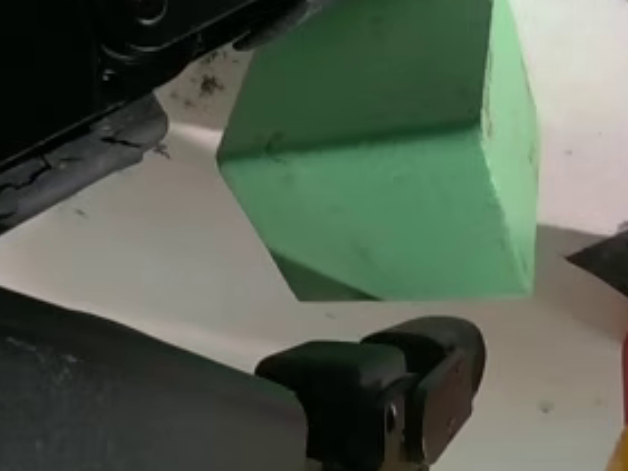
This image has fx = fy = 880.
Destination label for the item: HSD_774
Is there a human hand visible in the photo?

No, there is no human hand visible in the photo.

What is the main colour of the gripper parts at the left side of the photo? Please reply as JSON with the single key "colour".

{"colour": "black"}

Are the camera and the green block near column 392, row 161 separated by more than 8 cm? Return a boolean.

True

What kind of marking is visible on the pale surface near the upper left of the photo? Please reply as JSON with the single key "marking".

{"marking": "dark specks"}

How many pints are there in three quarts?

Six pints

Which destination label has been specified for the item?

The specified destination label is HSD_774.

Which is closer to the camera if you compare the spot at column 414, row 217 and the spot at column 59, row 293?

spot at column 414, row 217

